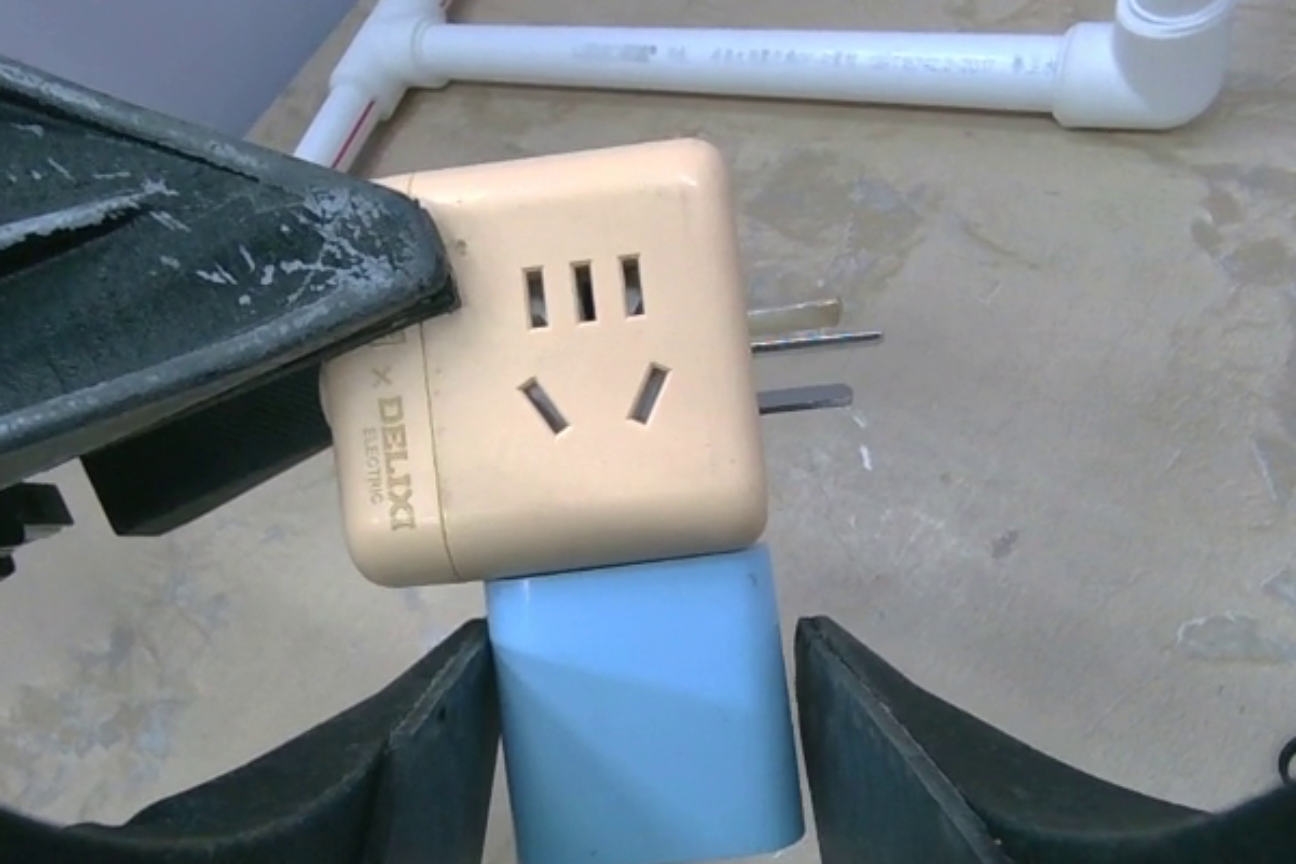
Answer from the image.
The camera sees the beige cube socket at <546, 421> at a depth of 122 mm.
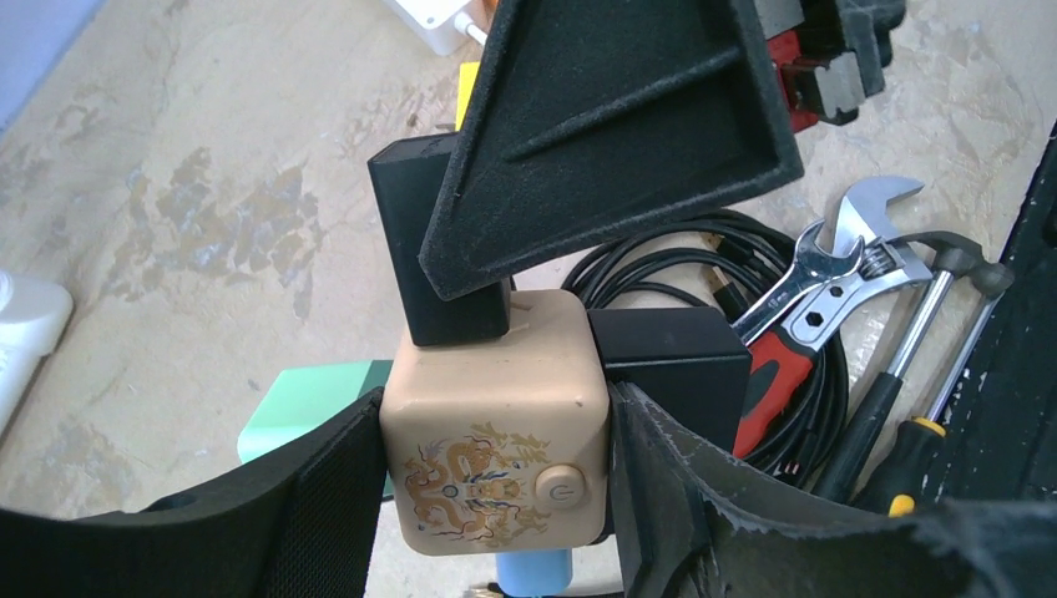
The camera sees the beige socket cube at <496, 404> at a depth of 125 mm.
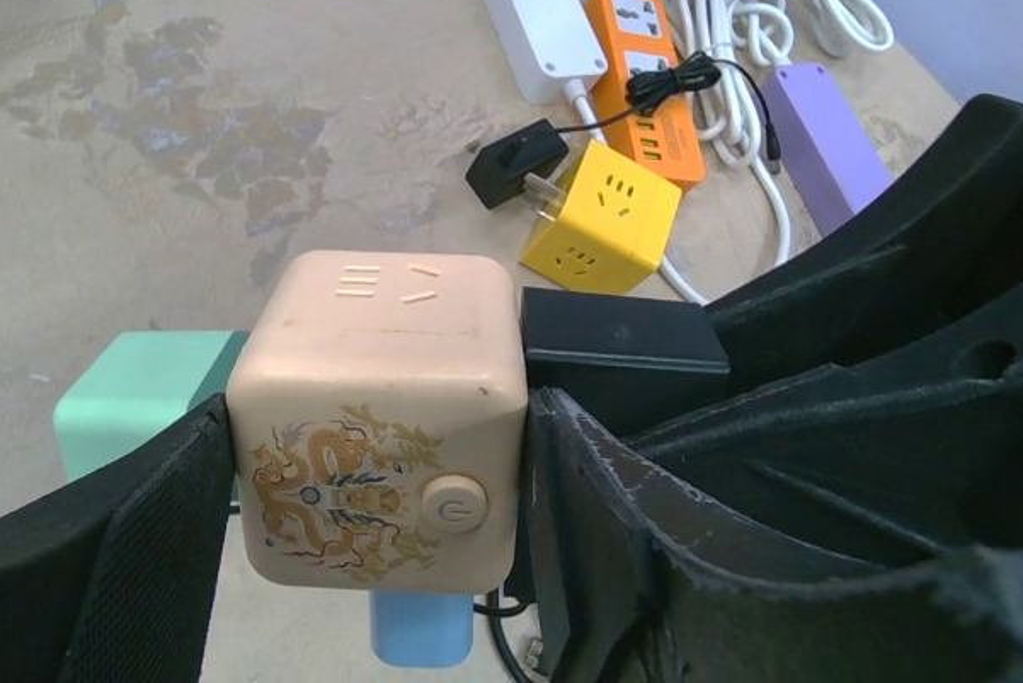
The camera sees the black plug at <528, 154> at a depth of 410 mm.
